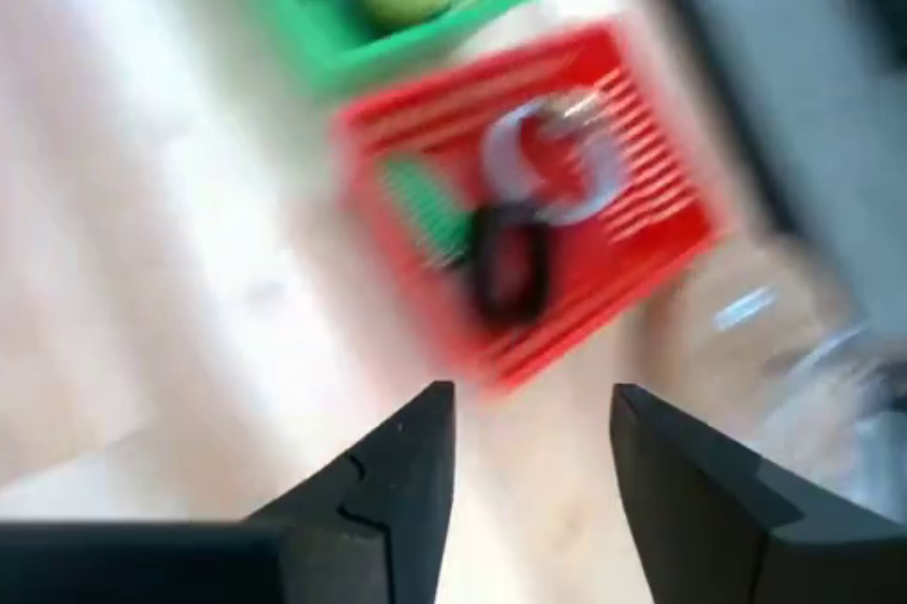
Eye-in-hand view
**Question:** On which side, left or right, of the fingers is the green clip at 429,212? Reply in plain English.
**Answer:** I'd say left.

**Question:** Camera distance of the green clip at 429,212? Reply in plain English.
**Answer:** Depth: 9 inches.

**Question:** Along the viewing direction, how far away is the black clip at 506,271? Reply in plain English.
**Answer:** Estimated at 9 inches.

